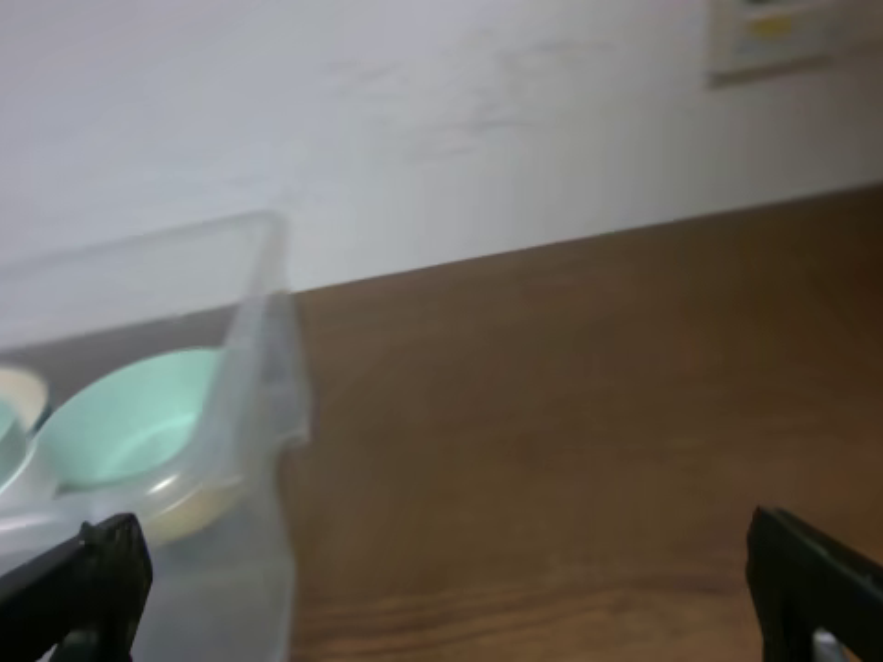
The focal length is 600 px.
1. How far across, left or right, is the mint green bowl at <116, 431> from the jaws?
Left: 20.0 centimetres
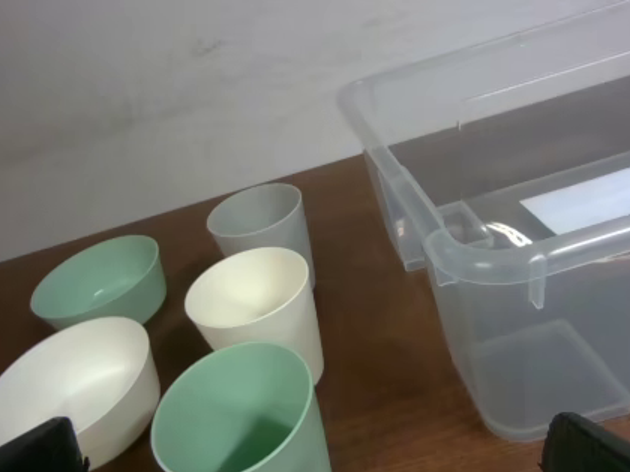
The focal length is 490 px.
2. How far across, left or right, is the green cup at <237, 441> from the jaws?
Left: 4.4 centimetres
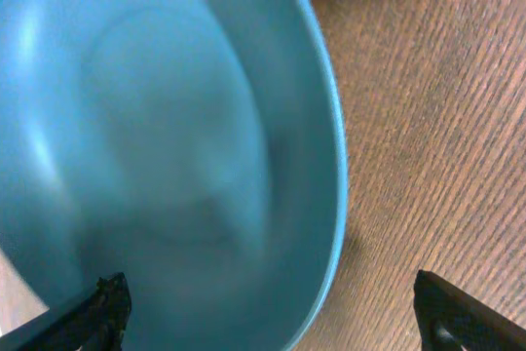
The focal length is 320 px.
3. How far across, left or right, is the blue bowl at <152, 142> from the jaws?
Left: 5.8 centimetres
